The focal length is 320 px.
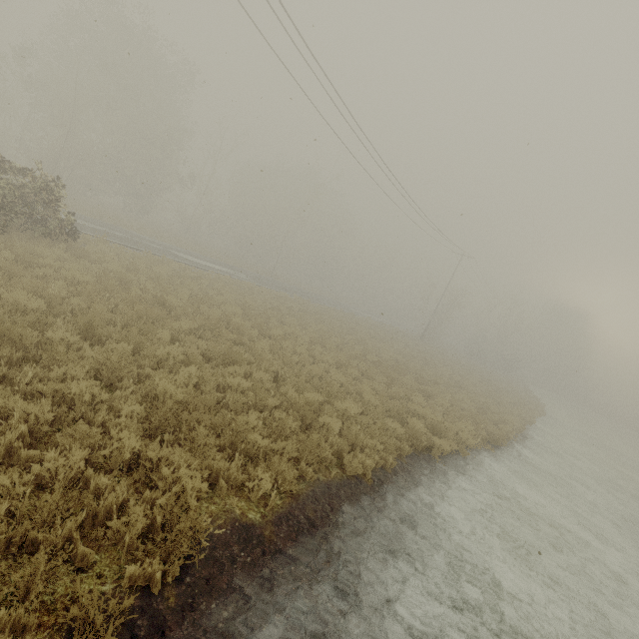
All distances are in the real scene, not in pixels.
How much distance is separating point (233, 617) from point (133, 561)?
1241 millimetres

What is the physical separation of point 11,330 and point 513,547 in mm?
10963

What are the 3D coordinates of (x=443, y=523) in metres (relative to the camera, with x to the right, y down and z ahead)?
(2.63, 4.33, 6.77)

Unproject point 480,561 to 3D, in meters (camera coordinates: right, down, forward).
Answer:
(3.14, 4.71, 6.22)

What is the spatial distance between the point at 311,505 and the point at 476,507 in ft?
16.7

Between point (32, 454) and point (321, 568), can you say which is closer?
point (32, 454)

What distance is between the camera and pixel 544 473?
42.2 ft

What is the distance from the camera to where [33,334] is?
644 centimetres

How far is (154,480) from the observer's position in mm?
4590

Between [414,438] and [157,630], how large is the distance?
7.52m

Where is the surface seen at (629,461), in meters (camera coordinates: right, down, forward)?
(23.09, 10.60, 23.80)

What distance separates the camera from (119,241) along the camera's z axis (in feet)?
62.5

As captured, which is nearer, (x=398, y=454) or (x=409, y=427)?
(x=398, y=454)

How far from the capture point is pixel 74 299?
27.1 ft

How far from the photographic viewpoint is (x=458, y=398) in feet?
52.6

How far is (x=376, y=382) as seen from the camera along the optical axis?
43.2 ft

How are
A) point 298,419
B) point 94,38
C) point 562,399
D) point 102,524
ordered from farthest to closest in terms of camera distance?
point 562,399, point 94,38, point 298,419, point 102,524

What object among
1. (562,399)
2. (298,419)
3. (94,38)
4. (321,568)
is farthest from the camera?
(562,399)

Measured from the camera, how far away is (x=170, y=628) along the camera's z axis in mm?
3098

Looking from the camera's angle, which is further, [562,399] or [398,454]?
[562,399]

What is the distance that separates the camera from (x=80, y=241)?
14.8 metres
